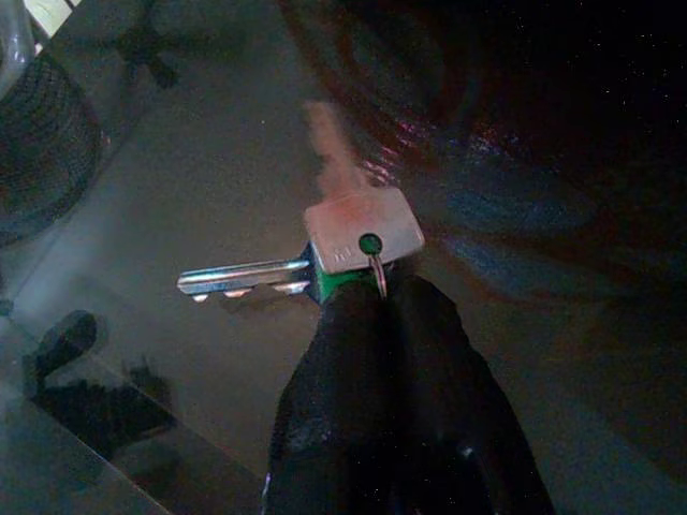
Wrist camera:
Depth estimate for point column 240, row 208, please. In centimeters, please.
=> 19.6 cm
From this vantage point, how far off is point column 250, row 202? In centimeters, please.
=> 19.5 cm
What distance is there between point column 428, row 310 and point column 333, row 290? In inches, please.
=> 1.0 in
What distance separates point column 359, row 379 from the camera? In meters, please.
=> 0.064 m
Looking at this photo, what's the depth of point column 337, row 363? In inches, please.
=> 2.6 in
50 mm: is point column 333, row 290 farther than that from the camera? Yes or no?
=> yes
